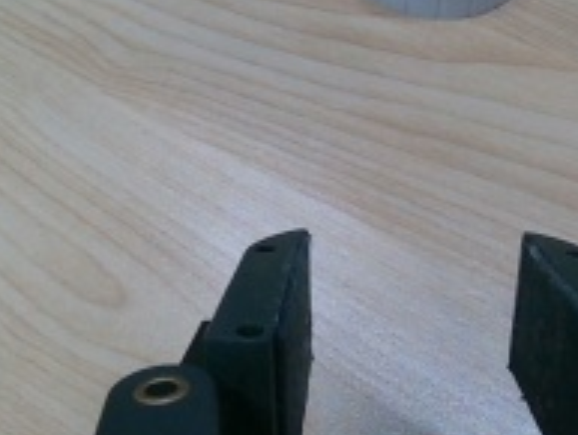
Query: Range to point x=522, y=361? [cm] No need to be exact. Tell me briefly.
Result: In this image, the depth of point x=522, y=361 is roughly 9 centimetres.
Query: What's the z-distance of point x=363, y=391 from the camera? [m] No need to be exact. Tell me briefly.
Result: The z-distance from the camera to point x=363, y=391 is 0.13 metres.
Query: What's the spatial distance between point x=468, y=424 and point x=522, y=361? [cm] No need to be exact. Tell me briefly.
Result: Measured point to point, point x=468, y=424 and point x=522, y=361 are 3 centimetres apart.
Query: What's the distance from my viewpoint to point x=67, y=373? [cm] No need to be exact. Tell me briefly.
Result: The z-distance from the camera to point x=67, y=373 is 14 centimetres.
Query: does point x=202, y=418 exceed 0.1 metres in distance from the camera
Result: nope
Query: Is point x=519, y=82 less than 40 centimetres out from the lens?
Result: yep
